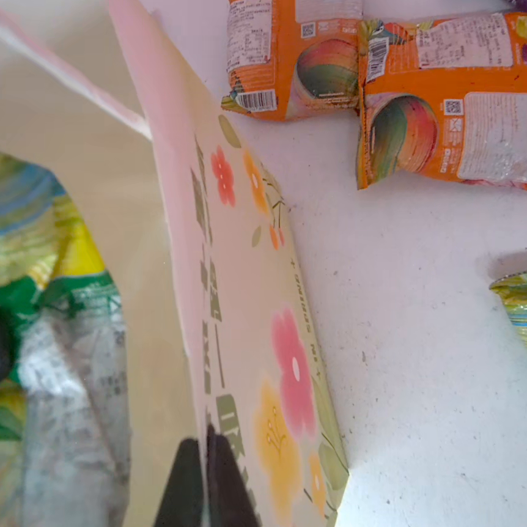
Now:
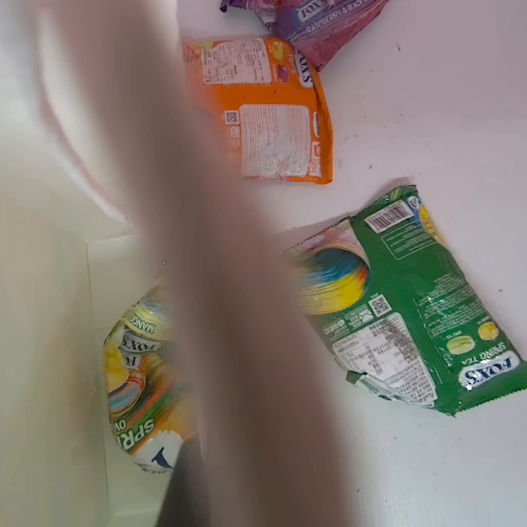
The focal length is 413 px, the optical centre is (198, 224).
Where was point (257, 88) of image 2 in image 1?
[491, 73]
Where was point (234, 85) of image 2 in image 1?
[460, 70]
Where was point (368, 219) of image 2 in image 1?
out of view
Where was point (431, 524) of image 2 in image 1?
out of view
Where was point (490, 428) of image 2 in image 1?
out of view
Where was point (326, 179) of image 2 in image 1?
out of view
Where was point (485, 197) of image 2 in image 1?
out of view
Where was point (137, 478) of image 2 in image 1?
hidden
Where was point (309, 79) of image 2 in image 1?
out of view
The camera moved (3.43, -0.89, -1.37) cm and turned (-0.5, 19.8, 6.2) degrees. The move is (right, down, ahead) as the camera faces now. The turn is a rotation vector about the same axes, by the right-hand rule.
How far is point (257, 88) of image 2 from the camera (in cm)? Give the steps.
In image 1: (491, 73)
Lens distortion: small, but non-square pixels can throw off triangulation
Depth ≈ 35.1 cm
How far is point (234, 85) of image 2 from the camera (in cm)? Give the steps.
In image 1: (460, 70)
Lens distortion: small, but non-square pixels can throw off triangulation
Depth ≈ 34.9 cm
